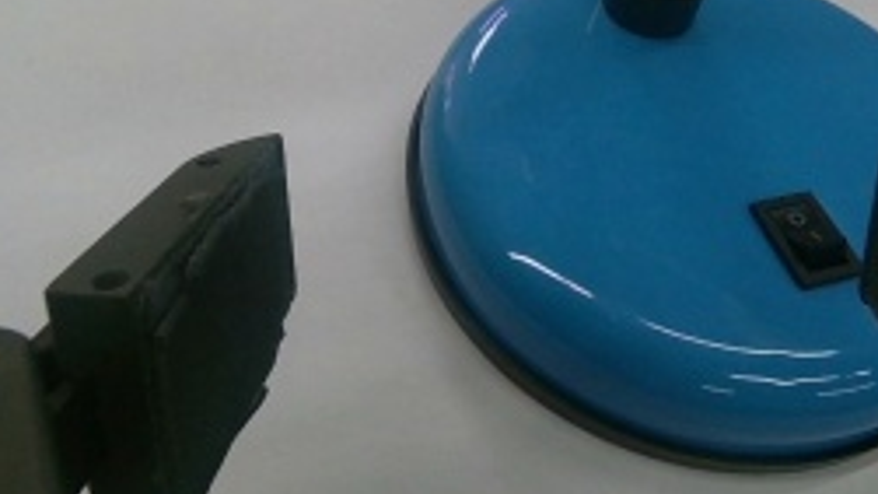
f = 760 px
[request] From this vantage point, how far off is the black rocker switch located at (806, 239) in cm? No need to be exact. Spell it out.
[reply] Fifteen centimetres.
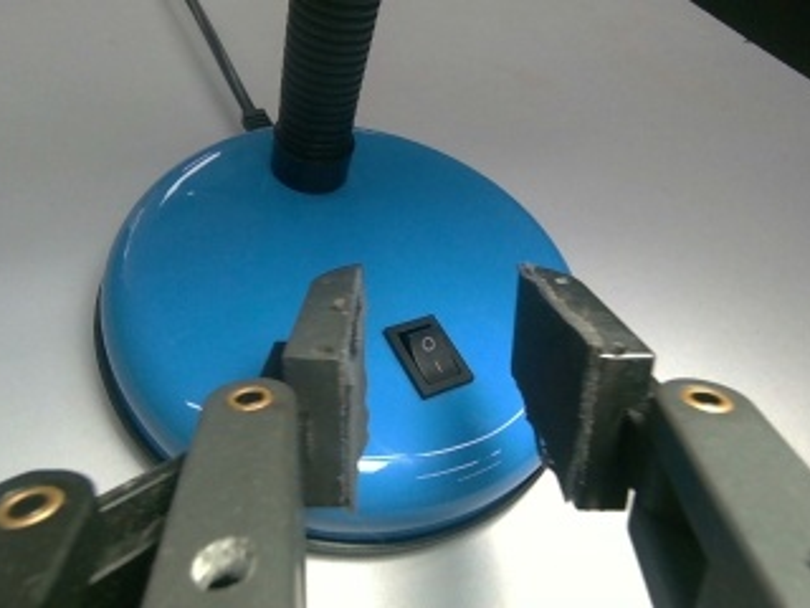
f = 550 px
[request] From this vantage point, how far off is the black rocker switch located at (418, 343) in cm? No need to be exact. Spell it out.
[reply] Fourteen centimetres.
